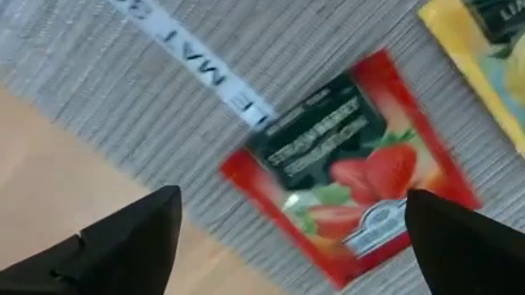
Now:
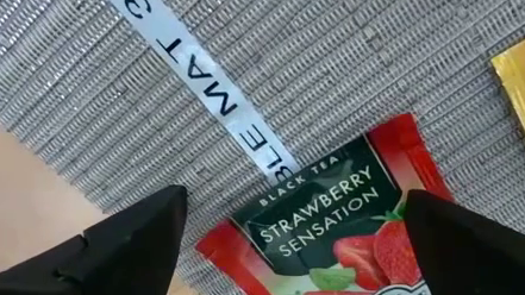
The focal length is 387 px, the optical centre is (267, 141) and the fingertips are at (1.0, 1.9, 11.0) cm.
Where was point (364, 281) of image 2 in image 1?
[359, 197]
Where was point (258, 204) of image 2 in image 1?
[265, 134]
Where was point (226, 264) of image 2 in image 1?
[242, 185]
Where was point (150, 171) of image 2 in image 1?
[164, 141]
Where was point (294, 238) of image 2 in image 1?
[296, 161]
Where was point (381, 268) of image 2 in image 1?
[373, 186]
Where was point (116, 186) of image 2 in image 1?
[140, 156]
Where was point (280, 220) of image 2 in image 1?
[284, 146]
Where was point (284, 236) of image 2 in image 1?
[288, 160]
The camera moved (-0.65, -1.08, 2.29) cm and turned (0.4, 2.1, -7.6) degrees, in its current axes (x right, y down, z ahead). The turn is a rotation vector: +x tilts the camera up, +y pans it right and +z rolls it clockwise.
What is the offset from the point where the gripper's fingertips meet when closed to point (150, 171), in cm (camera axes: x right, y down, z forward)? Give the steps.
Match in image 1: (164, 141)
Lens distortion: small
Without the rotation = (164, 141) rotated by (-0.4, -2.1, 7.6) degrees = (149, 129)
Shift in y = 129 − 171 = -42 px
Pixels from centre = 129 − 141 = -12 px
Depth = (focal length × move down − pixels from centre × move ahead) ÷ shift = (387 × (-1.08) − (-12) × 2.29) ÷ (-42) = (-417.96 − (-27.48)) ÷ (-42) = -390.48 ÷ (-42) = 9.3 cm
Right of the camera = (x − centre x) × depth ÷ focal length = (150 − 267) × 9.3 ÷ 387 = -2.8 cm
Down from the camera = (y − centre y) × depth ÷ focal length = (171 − 141) × 9.3 ÷ 387 = 0.7 cm
Offset = (right, down, depth) − fingertips = (-2.8, 0.7, 9.3) − (1.0, 1.9, 11.0) = (-3.8, -1.2, -1.7) cm
Is that point where the fingertips would close? maybe
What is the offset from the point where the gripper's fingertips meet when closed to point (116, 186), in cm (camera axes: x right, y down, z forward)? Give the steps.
Match in image 1: (140, 156)
Lens distortion: small
Without the rotation = (140, 156) rotated by (-0.4, -2.1, 7.6) degrees = (123, 141)
Shift in y = 141 − 186 = -45 px
Pixels from centre = 141 − 141 = 0 px
Depth = (focal length × move down − pixels from centre × move ahead) ÷ shift = (387 × (-1.08) − 0 × 2.29) ÷ (-45) = (-417.96 − 0) ÷ (-45) = -417.96 ÷ (-45) = 9.3 cm
Right of the camera = (x − centre x) × depth ÷ focal length = (116 − 267) × 9.3 ÷ 387 = -3.6 cm
Down from the camera = (y − centre y) × depth ÷ focal length = (186 − 141) × 9.3 ÷ 387 = 1.1 cm
Offset = (right, down, depth) − fingertips = (-3.6, 1.1, 9.3) − (1.0, 1.9, 11.0) = (-4.6, -0.8, -1.7) cm
Is that point where the fingertips would close? maybe
